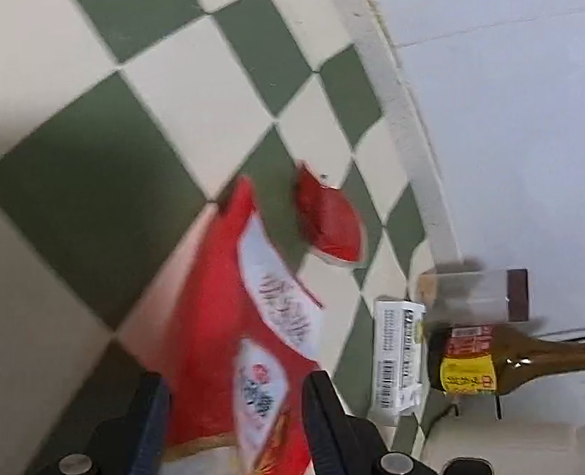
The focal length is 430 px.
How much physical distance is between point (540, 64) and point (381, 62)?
0.161m

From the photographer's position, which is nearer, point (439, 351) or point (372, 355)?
point (372, 355)

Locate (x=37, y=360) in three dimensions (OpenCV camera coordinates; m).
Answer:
(-0.095, 0.046, 0.137)

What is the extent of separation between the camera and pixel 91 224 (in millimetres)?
165

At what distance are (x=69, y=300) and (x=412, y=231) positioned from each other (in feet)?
1.364

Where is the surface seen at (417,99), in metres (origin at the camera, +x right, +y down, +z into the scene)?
(0.133, -0.144, 0.423)

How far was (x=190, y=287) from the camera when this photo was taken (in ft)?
0.673

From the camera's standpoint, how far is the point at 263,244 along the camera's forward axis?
244 millimetres

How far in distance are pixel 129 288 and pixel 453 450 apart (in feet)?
1.541

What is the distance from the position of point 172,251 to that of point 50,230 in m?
0.064

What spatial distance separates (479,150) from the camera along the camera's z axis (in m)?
0.436

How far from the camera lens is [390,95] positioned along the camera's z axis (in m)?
0.428

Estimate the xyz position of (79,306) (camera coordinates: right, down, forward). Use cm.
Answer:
(-8.4, 2.7, 15.6)

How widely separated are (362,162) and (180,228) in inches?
9.30

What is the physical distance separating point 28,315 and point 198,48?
175 millimetres

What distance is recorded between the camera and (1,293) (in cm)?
12.9

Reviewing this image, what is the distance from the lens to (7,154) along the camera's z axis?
0.445 feet

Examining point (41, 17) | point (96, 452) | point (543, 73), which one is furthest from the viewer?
point (543, 73)

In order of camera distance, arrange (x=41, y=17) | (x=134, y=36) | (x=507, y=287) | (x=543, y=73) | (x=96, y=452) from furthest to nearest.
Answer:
(x=507, y=287) > (x=543, y=73) > (x=134, y=36) > (x=41, y=17) > (x=96, y=452)

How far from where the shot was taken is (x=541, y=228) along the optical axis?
1.534ft

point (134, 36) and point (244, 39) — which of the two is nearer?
point (134, 36)

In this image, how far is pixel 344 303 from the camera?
13.55 inches
